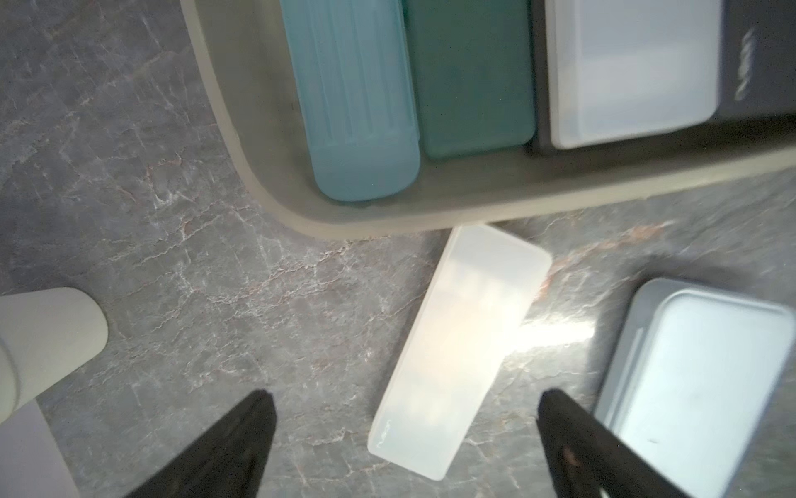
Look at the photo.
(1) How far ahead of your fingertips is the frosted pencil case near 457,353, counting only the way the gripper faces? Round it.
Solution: 9cm forward.
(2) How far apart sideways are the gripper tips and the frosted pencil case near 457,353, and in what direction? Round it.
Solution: Probably 4cm right.
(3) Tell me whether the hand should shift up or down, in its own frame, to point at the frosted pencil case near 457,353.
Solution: It's down in the gripper's frame.
